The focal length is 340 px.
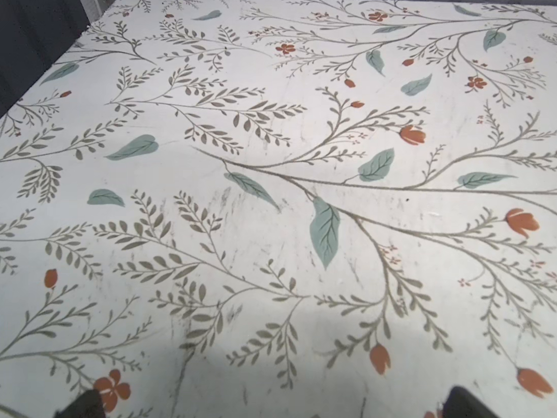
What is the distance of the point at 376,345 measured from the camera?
0.464ft

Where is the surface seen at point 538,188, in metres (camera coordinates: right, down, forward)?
(0.139, -0.010, 0.186)

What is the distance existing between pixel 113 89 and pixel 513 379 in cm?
28.5

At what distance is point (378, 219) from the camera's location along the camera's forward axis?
0.585 feet

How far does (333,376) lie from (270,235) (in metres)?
0.068

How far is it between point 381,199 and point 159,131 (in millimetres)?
146

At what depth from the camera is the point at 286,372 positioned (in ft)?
0.446

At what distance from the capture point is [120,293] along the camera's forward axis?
0.519 ft

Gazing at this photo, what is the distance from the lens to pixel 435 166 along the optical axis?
19.8 centimetres

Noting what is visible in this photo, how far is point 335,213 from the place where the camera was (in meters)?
0.181

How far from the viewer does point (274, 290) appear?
0.157 metres

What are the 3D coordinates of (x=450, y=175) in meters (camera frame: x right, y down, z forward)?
(0.097, -0.018, 0.194)

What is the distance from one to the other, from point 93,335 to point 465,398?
0.463 ft

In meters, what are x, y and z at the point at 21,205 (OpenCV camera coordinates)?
(-0.146, -0.002, 0.192)

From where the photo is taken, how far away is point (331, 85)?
0.811ft

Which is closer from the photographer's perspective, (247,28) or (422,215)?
(422,215)

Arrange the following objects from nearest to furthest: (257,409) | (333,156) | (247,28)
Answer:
(257,409), (333,156), (247,28)

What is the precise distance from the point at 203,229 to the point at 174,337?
5.3cm

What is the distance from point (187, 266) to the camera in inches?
6.51

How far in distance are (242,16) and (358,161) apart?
0.642 feet

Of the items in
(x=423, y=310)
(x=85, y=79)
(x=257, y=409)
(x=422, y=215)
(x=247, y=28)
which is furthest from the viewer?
(x=247, y=28)

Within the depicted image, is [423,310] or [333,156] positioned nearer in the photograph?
[423,310]

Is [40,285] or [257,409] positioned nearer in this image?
[257,409]
